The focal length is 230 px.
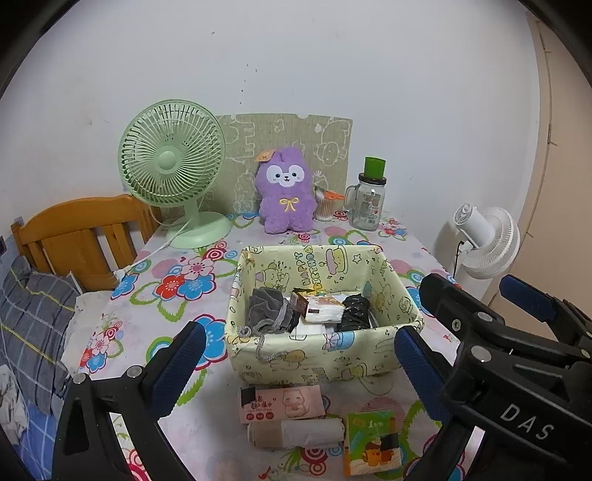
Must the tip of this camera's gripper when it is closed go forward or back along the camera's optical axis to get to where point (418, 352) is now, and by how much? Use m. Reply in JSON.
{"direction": "back", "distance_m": 0.051}

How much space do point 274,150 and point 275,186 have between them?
11.3 cm

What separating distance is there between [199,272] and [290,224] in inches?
9.32

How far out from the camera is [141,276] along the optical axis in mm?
383

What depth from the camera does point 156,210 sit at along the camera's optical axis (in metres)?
0.564

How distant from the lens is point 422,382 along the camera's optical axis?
0.070 meters

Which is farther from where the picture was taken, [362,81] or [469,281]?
[469,281]

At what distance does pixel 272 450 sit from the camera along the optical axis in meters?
0.171

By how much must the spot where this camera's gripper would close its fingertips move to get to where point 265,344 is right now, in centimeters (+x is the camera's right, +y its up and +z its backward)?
(-2.7, -3.6, -4.8)

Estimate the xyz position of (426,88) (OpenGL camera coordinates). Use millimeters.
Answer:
(399, 532, -476)

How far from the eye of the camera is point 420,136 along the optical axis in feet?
1.877

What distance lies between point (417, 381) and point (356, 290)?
0.281 m

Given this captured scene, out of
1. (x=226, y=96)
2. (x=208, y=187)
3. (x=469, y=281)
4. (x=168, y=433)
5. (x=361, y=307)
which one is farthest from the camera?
(x=469, y=281)

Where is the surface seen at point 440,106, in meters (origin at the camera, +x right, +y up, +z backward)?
(0.464, 0.499, -0.511)

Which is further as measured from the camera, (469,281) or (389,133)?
(469,281)

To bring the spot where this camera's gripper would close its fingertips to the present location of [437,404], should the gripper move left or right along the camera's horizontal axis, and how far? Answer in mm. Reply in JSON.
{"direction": "right", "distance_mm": 48}

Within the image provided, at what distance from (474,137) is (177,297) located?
104.4cm

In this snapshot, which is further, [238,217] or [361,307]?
[238,217]

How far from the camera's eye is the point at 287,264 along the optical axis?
314 mm

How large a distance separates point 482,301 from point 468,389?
1.549 m

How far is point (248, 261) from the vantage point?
0.298 meters

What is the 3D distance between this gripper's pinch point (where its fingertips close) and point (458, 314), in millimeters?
87

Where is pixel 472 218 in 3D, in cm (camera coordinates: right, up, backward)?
(56.5, 13.1, -57.4)

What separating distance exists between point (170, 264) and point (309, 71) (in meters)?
0.579

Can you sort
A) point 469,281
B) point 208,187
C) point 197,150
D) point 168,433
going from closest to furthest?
point 168,433 → point 197,150 → point 208,187 → point 469,281

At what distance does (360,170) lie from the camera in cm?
62.0

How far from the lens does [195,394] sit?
215 millimetres
